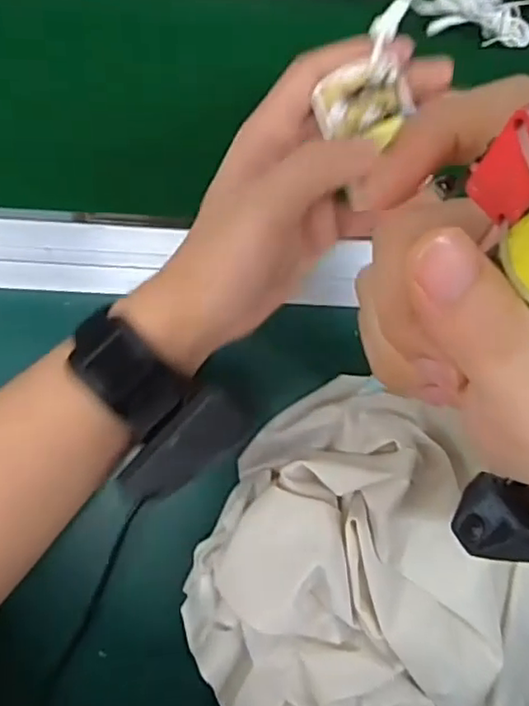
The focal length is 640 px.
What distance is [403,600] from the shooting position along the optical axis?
0.34m

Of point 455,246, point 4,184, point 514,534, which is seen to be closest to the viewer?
point 455,246

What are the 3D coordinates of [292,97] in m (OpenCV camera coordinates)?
(0.013, -0.115, 0.287)

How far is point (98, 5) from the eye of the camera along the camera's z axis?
863 millimetres

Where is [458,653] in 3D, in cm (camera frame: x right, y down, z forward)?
(10.0, 15.5, 33.6)

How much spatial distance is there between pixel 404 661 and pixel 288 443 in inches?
4.97

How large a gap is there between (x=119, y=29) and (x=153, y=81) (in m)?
0.08

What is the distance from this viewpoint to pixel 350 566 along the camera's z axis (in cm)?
32.8

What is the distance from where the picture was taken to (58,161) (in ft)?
2.95

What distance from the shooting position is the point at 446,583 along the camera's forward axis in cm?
34.1

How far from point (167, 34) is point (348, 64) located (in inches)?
29.30

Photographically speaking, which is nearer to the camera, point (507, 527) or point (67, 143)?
point (507, 527)

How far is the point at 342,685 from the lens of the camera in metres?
0.33

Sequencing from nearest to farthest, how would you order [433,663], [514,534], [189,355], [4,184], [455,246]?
[455,246] < [514,534] < [189,355] < [433,663] < [4,184]

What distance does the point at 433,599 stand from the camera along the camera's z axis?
0.34 metres

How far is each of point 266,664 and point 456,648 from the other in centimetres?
9.8

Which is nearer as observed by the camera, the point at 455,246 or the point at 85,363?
the point at 455,246

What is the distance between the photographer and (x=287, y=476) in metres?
0.33

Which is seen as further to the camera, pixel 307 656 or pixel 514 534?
pixel 307 656

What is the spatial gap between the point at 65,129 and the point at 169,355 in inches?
28.30

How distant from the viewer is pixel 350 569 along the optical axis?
32.8 centimetres

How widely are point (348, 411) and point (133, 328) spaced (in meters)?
0.13

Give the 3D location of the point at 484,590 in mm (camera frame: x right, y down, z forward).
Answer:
(116, 125, 342)
